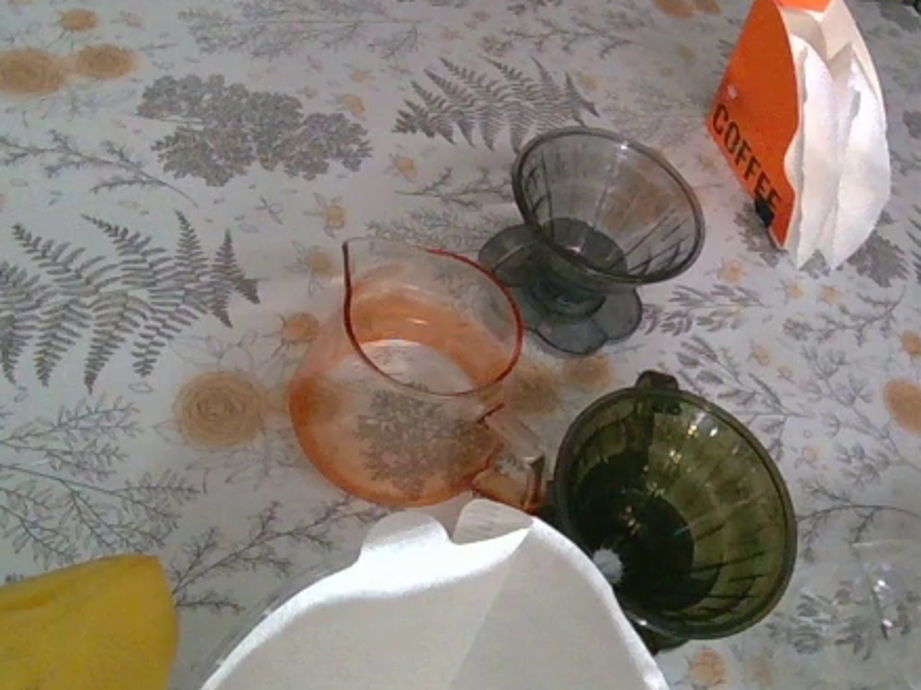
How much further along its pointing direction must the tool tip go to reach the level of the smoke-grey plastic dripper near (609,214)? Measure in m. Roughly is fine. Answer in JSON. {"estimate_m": 0.37}
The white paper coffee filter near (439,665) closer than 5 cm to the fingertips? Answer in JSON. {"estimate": false}
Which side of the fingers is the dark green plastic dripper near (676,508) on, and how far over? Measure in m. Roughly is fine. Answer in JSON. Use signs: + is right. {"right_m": 0.05}
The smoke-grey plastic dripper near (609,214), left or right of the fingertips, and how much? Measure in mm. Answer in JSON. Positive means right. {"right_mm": 24}
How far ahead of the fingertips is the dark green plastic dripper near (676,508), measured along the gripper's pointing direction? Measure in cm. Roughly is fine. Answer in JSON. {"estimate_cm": 23}
